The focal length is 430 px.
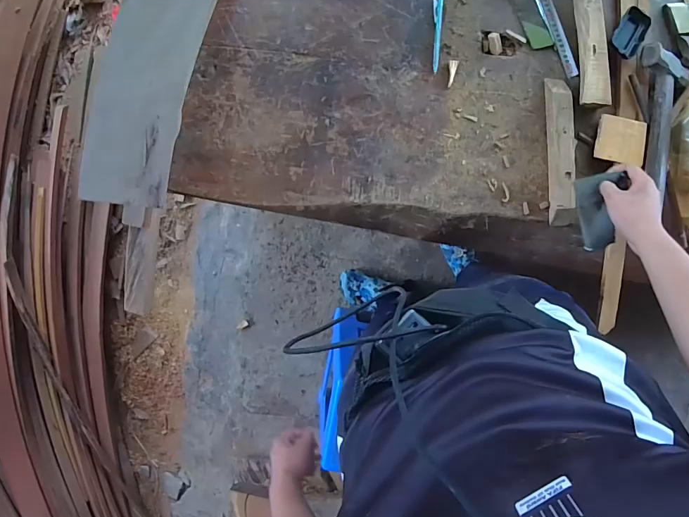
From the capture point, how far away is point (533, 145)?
24.80 inches

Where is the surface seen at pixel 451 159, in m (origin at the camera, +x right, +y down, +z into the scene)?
(0.161, -0.154, 0.646)

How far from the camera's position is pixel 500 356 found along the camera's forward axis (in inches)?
14.04

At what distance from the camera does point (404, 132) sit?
646 millimetres

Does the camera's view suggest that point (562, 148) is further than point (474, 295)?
Yes

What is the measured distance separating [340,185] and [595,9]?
1.693 feet

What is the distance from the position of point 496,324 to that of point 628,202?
24.8 cm

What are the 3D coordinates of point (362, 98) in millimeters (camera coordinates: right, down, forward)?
(18, -247, 642)

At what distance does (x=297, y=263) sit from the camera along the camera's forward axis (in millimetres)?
1438

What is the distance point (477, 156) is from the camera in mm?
642

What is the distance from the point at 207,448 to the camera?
155.0cm

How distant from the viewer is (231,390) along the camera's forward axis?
4.968 ft

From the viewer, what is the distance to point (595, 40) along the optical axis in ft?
1.809

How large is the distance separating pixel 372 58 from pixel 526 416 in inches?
21.91

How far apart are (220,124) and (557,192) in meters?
0.550

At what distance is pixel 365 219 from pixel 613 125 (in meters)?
0.443

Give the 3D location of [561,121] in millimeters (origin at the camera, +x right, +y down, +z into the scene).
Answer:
(329, -222, 593)

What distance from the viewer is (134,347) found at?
5.146 ft

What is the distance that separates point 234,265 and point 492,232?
985 millimetres
